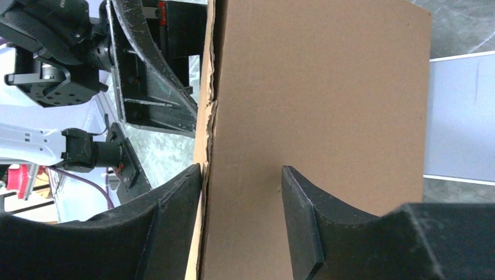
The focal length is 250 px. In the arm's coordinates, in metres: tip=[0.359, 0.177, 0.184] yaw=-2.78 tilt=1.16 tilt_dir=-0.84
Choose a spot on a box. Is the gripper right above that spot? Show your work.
Box: at (315, 72)
Where the gripper would land: (242, 170)
Offset right in the picture ≈ 0.034 m
Offset up in the picture ≈ 0.062 m
Picture right, in the arm's axes = (cos(yaw), sin(yaw)) = (cos(-2.78), sin(-2.78)) = (-0.935, -0.354)
Picture up, in the arm's axes = (-sin(yaw), cos(yaw)) = (0.354, -0.935)
Move = offset right × picture right + offset up × picture up = 0.034 × (-0.935, -0.354) + 0.062 × (0.354, -0.935) = (-0.010, -0.070) m
Target = tip + move = (0.359, 0.177) + (-0.010, -0.070) = (0.349, 0.107) m
Length of the move = √((-0.010)² + (-0.070)²) = 0.071 m
Lined up (within 0.02 m)? 0.071 ≥ 0.02, so no
